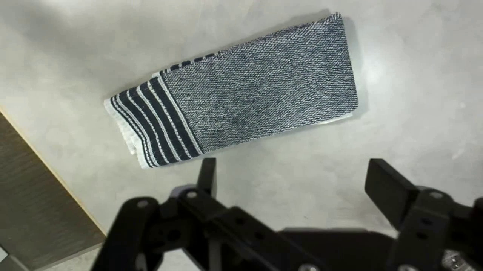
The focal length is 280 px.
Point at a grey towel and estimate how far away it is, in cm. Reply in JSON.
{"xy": [265, 87], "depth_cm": 43.7}
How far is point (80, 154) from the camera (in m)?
0.510
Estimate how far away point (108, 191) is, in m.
0.540
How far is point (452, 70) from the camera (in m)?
0.431
